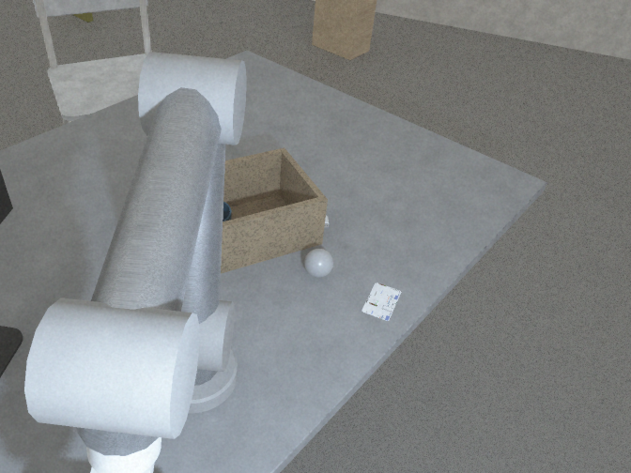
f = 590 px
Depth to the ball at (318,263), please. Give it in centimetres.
113.0cm

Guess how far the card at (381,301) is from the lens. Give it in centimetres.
113.2cm

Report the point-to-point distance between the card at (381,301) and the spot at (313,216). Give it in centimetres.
21.6cm

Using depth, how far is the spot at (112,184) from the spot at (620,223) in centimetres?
217.6cm

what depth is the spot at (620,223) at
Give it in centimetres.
258.5cm

